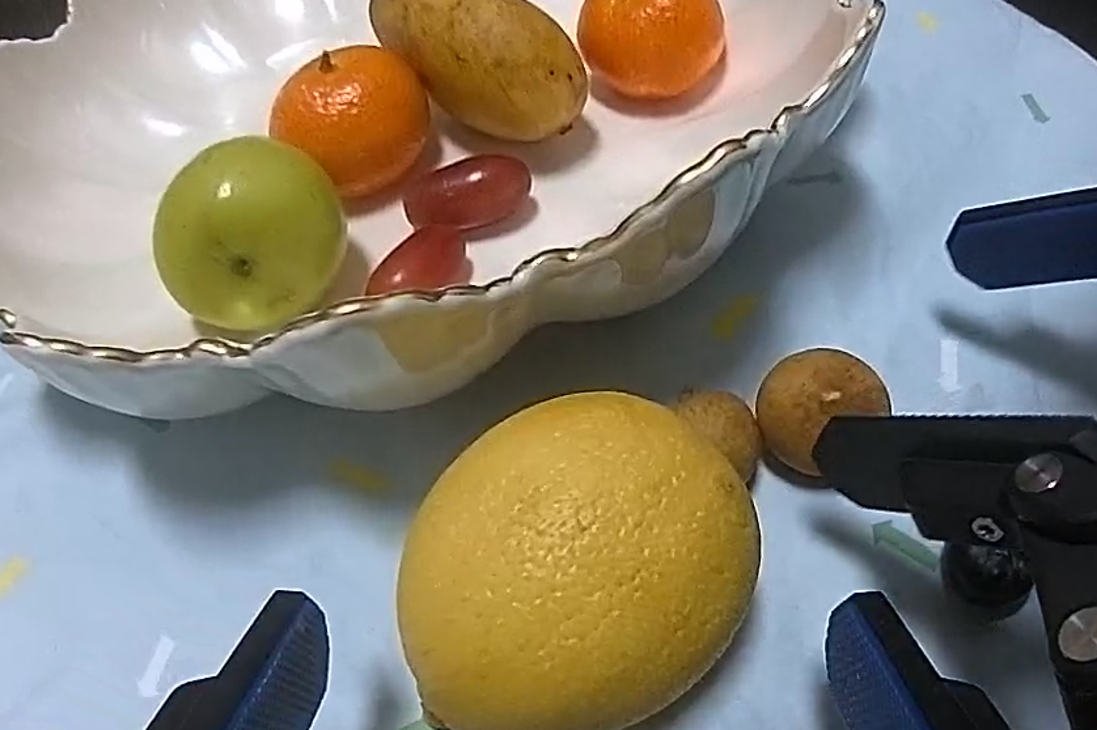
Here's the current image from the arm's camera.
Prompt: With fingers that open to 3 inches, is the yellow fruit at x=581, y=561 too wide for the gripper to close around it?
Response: nope

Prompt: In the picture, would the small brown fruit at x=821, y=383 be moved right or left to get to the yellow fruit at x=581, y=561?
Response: left

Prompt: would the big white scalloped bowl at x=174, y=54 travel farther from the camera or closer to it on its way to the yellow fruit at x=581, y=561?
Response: closer

